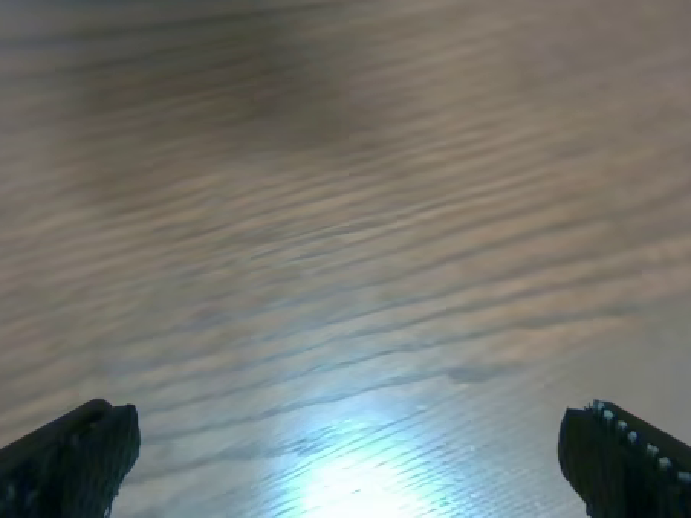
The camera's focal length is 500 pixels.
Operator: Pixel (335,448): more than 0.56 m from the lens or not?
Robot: No
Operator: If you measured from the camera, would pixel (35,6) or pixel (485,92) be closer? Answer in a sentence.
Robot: Of pixel (35,6) and pixel (485,92), the shallower in depth is pixel (35,6).
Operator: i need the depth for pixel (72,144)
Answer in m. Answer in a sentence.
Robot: Looking through the camera, pixel (72,144) is about 0.207 m away.
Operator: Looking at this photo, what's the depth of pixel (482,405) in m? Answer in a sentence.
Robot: Pixel (482,405) sits 0.245 m from the camera.
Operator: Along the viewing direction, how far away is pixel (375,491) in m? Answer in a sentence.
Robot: The camera is separated from pixel (375,491) by 0.237 m.
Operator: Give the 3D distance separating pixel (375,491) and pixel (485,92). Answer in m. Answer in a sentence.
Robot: The segment joining pixel (375,491) and pixel (485,92) has a length of 0.199 m.
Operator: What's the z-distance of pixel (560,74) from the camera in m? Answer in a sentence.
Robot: Seen from the camera, pixel (560,74) lies at a depth of 0.246 m.
